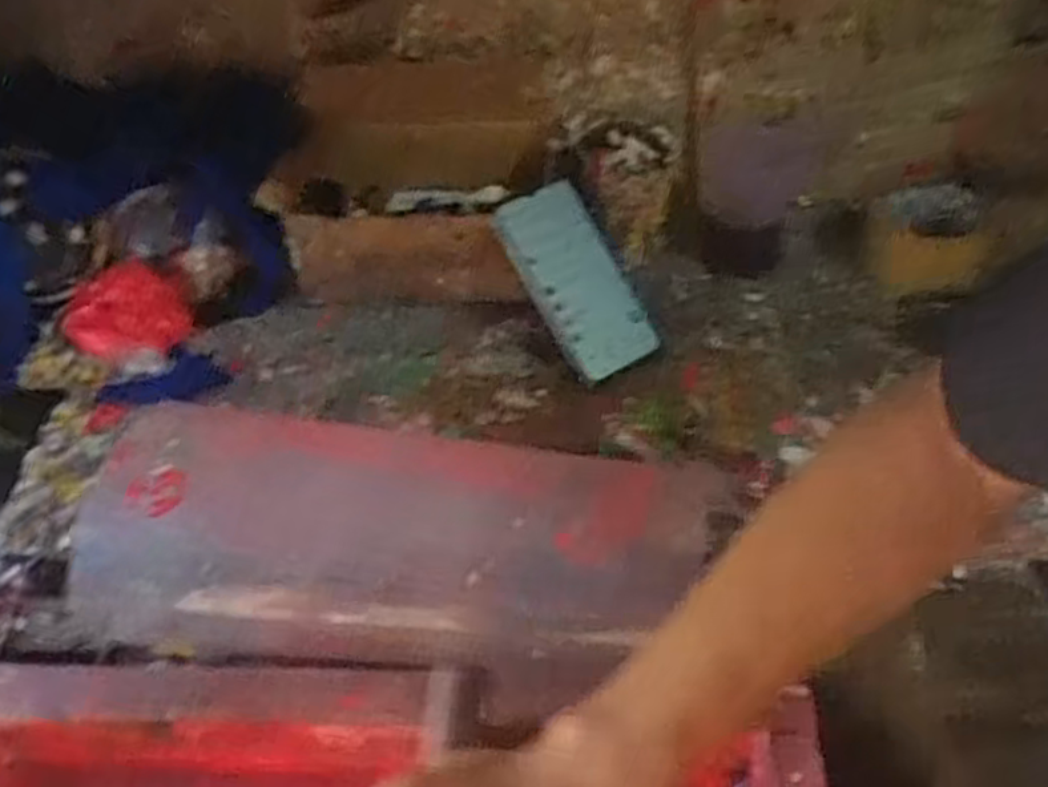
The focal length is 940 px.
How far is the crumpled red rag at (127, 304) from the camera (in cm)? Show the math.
Edge pixels: (60, 321), (194, 321)
True size ~ 10.7 cm
Apparent size = 194 - 60 = 134 px
Distance from the camera = focal length * true size / apparent size = 940 * 10.7 / 134 = 75.1 cm
